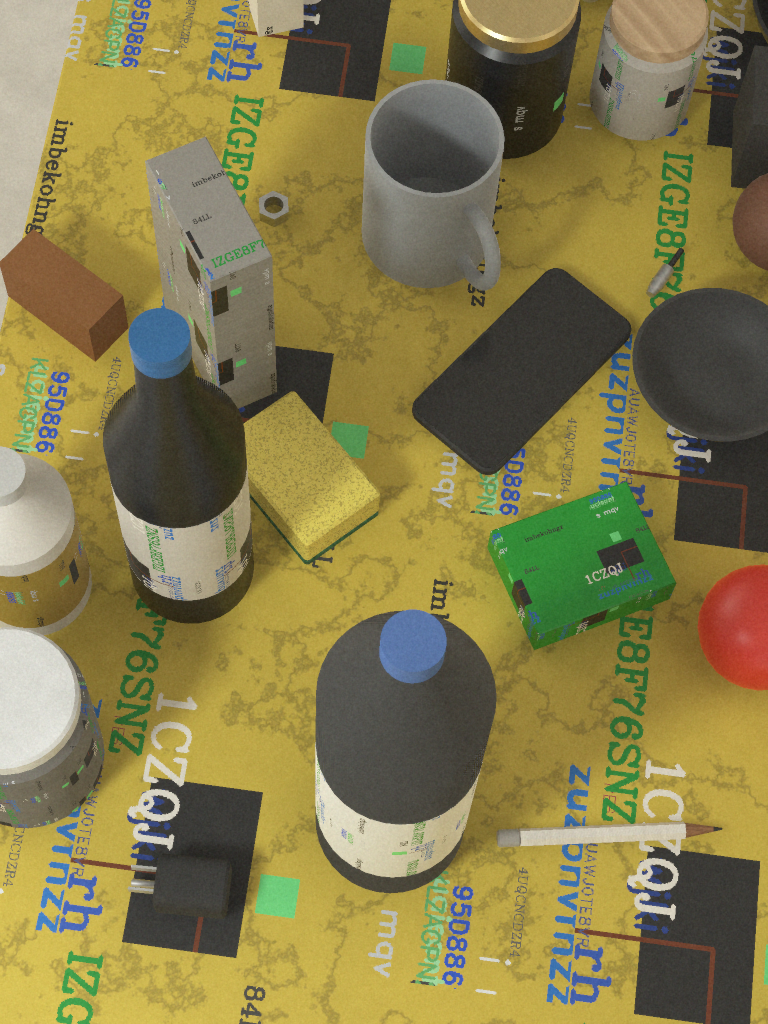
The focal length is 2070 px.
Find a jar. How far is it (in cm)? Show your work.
Pixel: (648, 65)
Edges: (597, 55), (696, 75)
Span in pixels = sqrt((696 - 597)^2 + (75 - 55)^2) = 101 px
Physical span ≈ 6.6 cm
Depth = focal length * physical span / span in pixels = 2070 * 6.6 / 101 = 135.3 cm
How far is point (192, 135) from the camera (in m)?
1.404
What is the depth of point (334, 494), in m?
1.265
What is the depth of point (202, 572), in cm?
119.2
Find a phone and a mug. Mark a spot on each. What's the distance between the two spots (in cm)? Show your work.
Phone: at (521, 371), depth ≈ 133.2 cm
Mug: at (432, 158), depth ≈ 137.1 cm
Gap across the image ≈ 15.4 cm
Depth gap = 137.1 - 133.2 = 3.9 cm
Straight-line distance = sqrt(gap across the image^2 + depth gap^2) = sqrt(15.4^2 + 3.9^2) = 15.9 cm
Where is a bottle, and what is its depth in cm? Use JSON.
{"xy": [399, 747], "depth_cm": 97.5}
